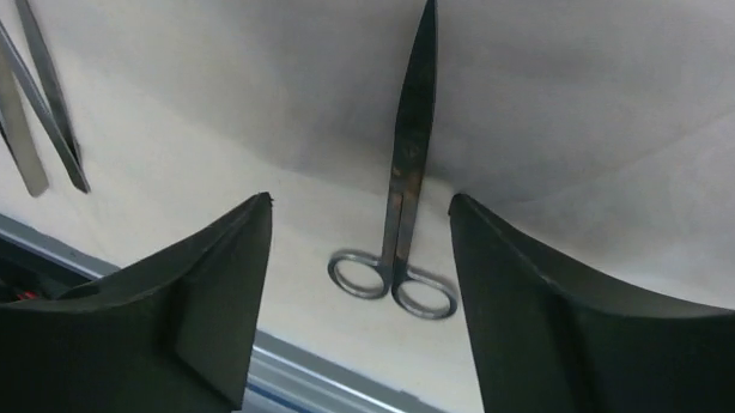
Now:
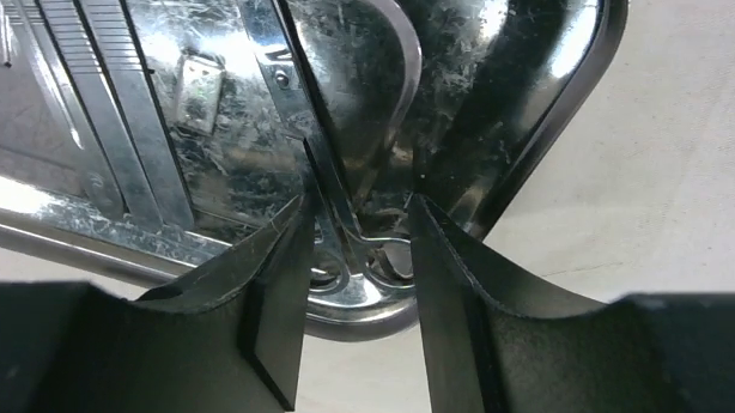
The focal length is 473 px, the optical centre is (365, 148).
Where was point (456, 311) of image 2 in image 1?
on the gripper
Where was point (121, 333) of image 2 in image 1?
on the gripper
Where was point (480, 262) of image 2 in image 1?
on the gripper
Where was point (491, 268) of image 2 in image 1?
on the gripper
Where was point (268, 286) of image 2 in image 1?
on the gripper
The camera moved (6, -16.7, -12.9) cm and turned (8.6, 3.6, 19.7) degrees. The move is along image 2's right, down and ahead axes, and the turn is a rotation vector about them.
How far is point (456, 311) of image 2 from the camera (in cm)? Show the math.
Same point in image 1: it moves with the camera, so can't triangulate
Depth: about 7.4 cm
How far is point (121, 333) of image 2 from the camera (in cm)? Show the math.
Same point in image 1: it moves with the camera, so can't triangulate
Depth: about 3.9 cm
